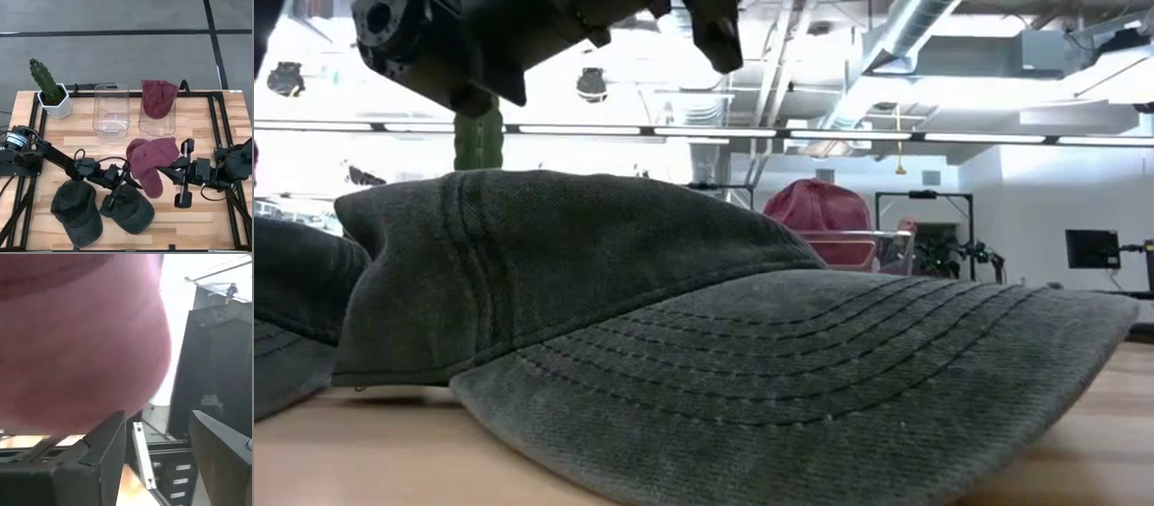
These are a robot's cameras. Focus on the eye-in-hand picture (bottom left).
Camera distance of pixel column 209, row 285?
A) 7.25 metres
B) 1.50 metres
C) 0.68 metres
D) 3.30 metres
D)

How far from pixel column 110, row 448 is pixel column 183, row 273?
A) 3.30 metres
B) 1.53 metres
A)

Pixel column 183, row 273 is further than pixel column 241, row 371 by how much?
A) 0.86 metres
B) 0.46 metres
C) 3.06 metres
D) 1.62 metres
A)

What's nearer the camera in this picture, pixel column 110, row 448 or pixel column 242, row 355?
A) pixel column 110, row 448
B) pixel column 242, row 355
A)

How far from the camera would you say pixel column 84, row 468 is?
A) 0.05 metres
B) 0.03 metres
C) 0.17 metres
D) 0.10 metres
A)

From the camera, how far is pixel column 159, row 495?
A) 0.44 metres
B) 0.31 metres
A)

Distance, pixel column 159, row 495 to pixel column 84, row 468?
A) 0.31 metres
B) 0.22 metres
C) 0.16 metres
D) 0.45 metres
D)

